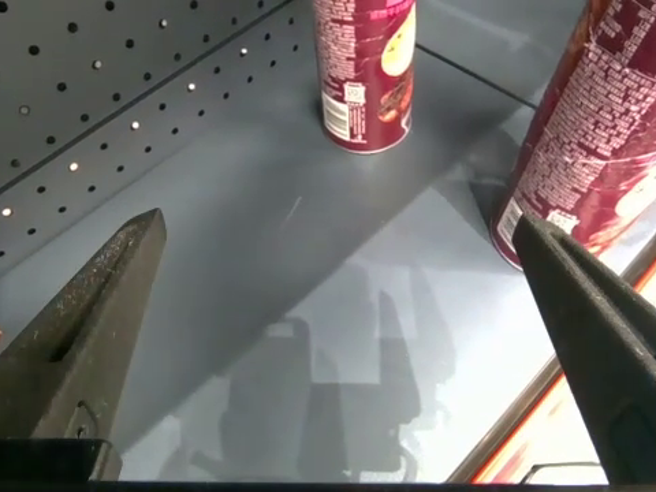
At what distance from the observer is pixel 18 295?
0.939 ft

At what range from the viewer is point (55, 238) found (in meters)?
0.31

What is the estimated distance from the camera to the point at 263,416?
23.9 centimetres

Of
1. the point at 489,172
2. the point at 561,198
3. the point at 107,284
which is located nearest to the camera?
the point at 107,284

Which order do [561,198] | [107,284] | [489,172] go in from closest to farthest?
[107,284] < [561,198] < [489,172]

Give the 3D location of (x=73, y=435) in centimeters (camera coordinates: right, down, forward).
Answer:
(-4.3, 3.2, 7.3)

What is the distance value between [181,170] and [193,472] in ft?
0.67

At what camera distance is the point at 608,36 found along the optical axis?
0.537 feet

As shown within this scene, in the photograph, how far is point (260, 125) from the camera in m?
0.35

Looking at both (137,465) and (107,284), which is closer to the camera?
(107,284)

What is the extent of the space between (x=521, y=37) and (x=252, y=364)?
0.35 metres

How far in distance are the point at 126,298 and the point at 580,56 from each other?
0.609ft

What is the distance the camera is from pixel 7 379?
70 millimetres

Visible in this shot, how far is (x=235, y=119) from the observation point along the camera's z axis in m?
0.35

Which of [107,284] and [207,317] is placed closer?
[107,284]

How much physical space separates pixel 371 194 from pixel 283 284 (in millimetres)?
88

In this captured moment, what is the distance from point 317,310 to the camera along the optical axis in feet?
0.88

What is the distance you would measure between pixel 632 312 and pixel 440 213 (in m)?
0.21

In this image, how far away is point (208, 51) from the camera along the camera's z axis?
0.32m

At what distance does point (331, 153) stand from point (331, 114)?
0.108 feet

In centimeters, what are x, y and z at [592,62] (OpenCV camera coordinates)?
(10.0, -6.9, 17.5)

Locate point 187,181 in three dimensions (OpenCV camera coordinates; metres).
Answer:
(-0.102, -0.048, 0.324)
